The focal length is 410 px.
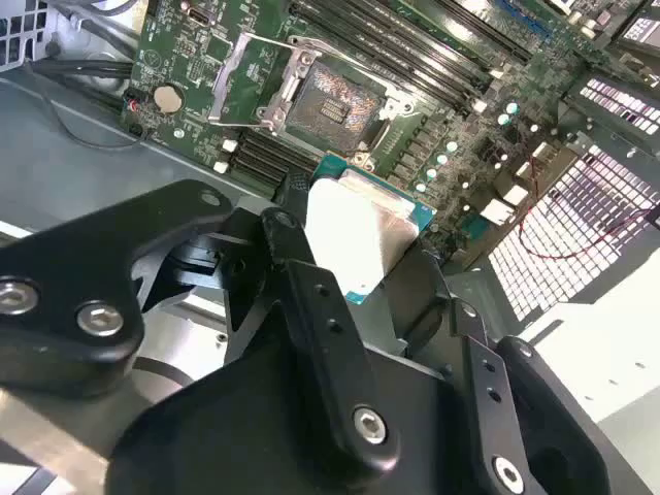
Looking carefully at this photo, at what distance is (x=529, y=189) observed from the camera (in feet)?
1.038

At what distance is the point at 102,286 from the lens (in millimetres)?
65

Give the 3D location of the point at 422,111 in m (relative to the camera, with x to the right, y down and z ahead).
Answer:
(0.071, -0.101, 0.307)

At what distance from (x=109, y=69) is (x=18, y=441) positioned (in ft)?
1.050

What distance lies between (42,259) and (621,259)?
0.264m

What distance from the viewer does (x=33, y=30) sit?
0.274m

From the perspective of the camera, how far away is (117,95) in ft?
1.058

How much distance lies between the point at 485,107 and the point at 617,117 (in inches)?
3.35

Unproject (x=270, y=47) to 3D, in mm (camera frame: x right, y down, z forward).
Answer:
(-40, -138, 284)

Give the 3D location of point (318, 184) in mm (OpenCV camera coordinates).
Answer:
(-3, -20, 134)

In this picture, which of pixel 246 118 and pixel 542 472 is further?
pixel 246 118

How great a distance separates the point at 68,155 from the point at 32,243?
0.808ft

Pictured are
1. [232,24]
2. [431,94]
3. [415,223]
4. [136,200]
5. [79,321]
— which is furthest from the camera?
[431,94]

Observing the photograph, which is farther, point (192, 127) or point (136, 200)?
point (192, 127)

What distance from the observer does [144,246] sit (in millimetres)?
78

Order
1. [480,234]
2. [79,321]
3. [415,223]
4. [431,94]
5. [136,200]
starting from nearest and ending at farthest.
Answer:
1. [79,321]
2. [136,200]
3. [415,223]
4. [431,94]
5. [480,234]

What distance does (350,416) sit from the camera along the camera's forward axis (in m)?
0.061

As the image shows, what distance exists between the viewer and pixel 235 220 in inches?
4.29

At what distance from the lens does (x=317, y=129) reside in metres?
0.314

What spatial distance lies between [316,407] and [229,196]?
284 mm

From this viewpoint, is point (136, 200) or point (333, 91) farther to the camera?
point (333, 91)

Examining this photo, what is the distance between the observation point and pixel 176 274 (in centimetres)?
10.0

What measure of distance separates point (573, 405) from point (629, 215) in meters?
0.188
